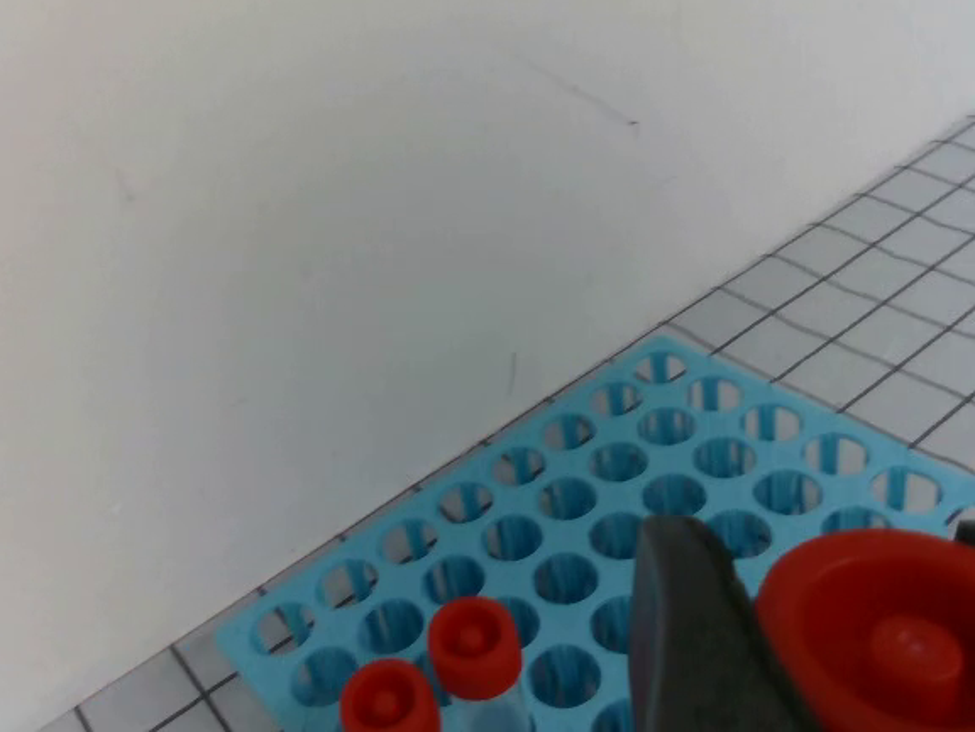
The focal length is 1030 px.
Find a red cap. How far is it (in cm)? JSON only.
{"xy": [476, 656], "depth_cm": 34.6}
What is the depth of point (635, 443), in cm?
50.1
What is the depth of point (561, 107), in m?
0.53
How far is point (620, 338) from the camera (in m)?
0.63
